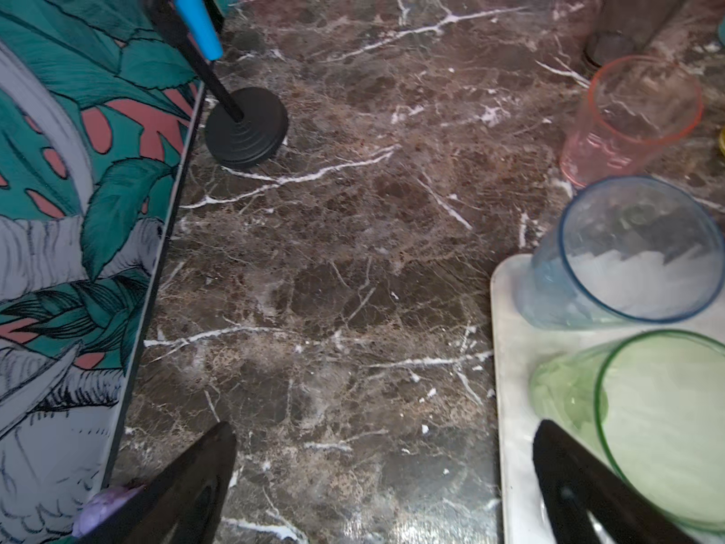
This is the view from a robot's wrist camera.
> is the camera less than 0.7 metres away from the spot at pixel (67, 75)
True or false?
True
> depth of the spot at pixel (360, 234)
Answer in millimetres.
353 millimetres.
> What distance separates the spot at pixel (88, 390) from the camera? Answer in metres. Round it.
I'd estimate 0.37 metres.
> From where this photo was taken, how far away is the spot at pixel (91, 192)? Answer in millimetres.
About 367 millimetres from the camera.
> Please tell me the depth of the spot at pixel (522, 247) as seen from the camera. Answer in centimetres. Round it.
That's 31 centimetres.
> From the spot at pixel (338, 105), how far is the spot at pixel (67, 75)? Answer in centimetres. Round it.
It comes to 29 centimetres.
